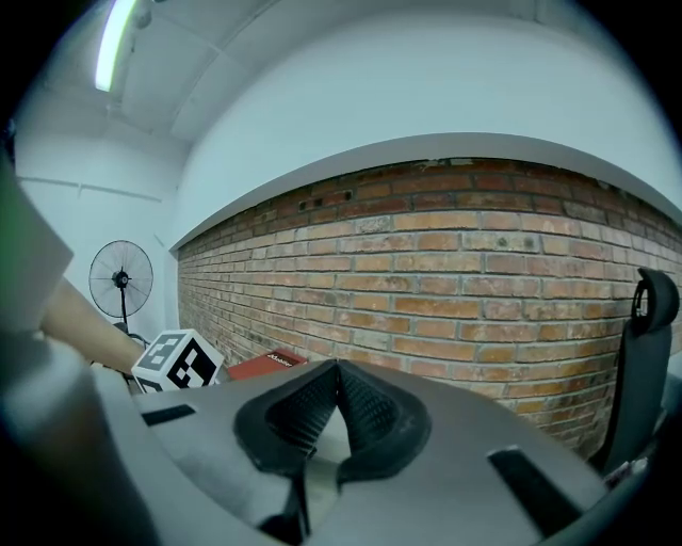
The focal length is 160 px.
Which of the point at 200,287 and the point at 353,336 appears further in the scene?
the point at 200,287

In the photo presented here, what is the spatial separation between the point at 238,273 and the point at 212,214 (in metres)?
0.347

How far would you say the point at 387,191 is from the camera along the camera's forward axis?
0.440m

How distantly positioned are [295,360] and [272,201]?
2.233 ft

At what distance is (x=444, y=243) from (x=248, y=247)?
0.818 m

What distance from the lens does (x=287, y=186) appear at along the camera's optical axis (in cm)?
51.7

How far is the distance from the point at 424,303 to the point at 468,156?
0.407 meters

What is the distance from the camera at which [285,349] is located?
1.996 ft

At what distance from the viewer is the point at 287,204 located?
2.040 ft

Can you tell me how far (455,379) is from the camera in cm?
33.7

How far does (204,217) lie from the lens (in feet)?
2.407

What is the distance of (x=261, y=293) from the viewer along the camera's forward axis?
67.7 cm

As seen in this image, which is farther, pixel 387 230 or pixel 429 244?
pixel 387 230

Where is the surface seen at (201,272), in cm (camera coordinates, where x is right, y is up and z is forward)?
(-112.8, 2.1, 106.0)

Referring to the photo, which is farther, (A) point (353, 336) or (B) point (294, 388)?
(A) point (353, 336)

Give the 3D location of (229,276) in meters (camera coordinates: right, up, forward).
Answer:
(-0.648, -0.010, 0.822)

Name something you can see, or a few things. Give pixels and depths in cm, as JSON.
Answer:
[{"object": "brick wall", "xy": [481, 267], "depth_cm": 32.8}]

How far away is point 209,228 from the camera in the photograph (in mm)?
1010
